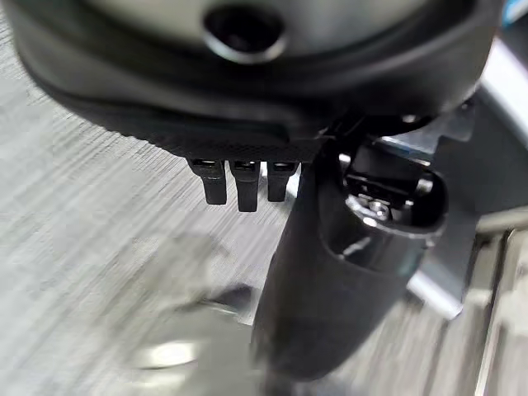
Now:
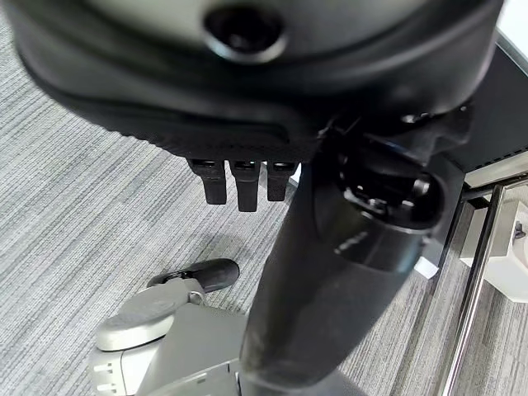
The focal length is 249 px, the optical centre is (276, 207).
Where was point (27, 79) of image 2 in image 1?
[84, 120]
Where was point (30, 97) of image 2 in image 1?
[87, 138]
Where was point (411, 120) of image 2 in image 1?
on the gripper
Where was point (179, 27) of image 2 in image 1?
on the gripper
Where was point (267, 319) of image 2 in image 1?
on the gripper
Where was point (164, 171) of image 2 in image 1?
[210, 209]
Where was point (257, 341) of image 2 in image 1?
on the gripper
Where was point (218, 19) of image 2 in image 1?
on the gripper
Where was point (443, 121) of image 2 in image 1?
on the gripper
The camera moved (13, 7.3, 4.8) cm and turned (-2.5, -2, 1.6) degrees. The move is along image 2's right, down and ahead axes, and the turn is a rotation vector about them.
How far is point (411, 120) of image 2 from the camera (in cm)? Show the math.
Same point in image 1: it moves with the camera, so can't triangulate
Depth ≈ 6.0 cm
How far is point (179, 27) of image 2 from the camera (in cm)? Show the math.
Same point in image 1: it moves with the camera, so can't triangulate
Depth ≈ 4.3 cm
